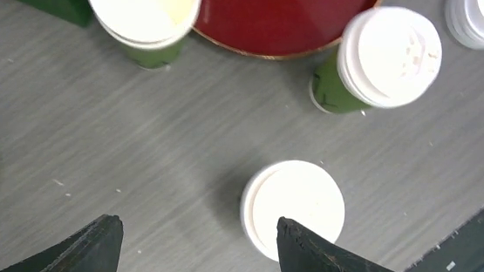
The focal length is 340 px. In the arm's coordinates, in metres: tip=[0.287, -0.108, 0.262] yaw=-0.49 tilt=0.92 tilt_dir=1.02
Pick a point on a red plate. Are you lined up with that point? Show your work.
Red plate: at (260, 12)
Going straight down, the gripper lands at: (184, 203)
Error right in the image ≈ 0.087 m
Error up in the image ≈ 0.223 m
Image right, in the arm's axes = (cos(yaw), sin(yaw)) = (cos(-0.49), sin(-0.49)) = (0.882, -0.471)
Image up, in the arm's axes = (-sin(yaw), cos(yaw)) = (0.471, 0.882)
Move = error right * image right + error up * image up = 0.087 * (0.882, -0.471) + 0.223 * (0.471, 0.882) = (0.182, 0.156) m
Goal = tip + move = (0.287, -0.108) + (0.182, 0.156) = (0.469, 0.048) m
Length of the move = sqrt(0.182^2 + 0.156^2) = 0.240 m
Lined up (within 0.02 m)? 0.240 >= 0.02, so no
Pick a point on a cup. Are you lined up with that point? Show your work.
Cup: at (385, 62)
Going straight down, the gripper lands at: (184, 203)
Error right in the image ≈ 0.169 m
Error up in the image ≈ 0.124 m
Image right, in the arm's axes = (cos(yaw), sin(yaw)) = (cos(-0.49), sin(-0.49)) = (0.882, -0.471)
Image up, in the arm's axes = (-sin(yaw), cos(yaw)) = (0.471, 0.882)
Move = error right * image right + error up * image up = 0.169 * (0.882, -0.471) + 0.124 * (0.471, 0.882) = (0.207, 0.030) m
Goal = tip + move = (0.287, -0.108) + (0.207, 0.030) = (0.494, -0.078) m
Length of the move = sqrt(0.207^2 + 0.030^2) = 0.209 m
Lined up (within 0.02 m)? 0.209 >= 0.02, so no
